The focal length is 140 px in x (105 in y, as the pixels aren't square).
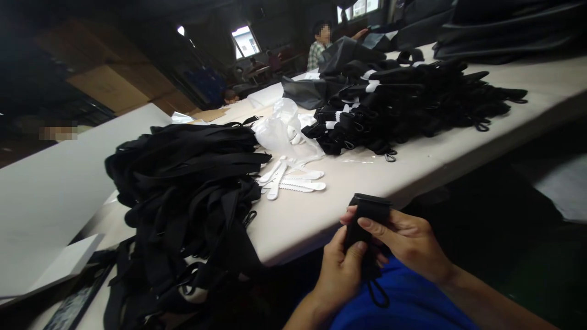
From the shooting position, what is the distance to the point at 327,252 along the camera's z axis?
0.735 ft

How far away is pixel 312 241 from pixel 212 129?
1.745ft

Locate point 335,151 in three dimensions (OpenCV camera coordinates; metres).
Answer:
(0.133, -0.052, 0.462)

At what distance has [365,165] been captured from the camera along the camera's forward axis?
0.41 meters

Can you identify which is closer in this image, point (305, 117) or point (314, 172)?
point (314, 172)

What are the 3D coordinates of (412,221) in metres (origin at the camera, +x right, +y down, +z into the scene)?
(0.146, 0.095, 0.177)

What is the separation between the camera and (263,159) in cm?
52.8

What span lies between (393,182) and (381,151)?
0.13m

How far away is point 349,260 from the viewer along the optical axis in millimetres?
211

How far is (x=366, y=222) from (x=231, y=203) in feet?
0.97

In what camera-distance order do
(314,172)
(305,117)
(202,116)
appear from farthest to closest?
(202,116) > (305,117) > (314,172)

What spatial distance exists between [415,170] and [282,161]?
0.38 metres

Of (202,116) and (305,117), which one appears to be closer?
(305,117)

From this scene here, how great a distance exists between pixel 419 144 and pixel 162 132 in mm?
757

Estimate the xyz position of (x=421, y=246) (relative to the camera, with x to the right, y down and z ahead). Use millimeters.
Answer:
(147, 126, 165)

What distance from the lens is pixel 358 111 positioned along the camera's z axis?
0.41m

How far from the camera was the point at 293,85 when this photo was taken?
0.86m

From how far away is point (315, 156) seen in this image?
47.9 centimetres

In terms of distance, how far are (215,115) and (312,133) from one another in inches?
49.44

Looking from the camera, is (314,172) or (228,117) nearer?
(314,172)

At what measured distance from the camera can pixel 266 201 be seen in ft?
1.33

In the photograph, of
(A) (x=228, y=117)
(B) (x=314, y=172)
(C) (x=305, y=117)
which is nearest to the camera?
(B) (x=314, y=172)

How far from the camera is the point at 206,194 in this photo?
1.222 feet
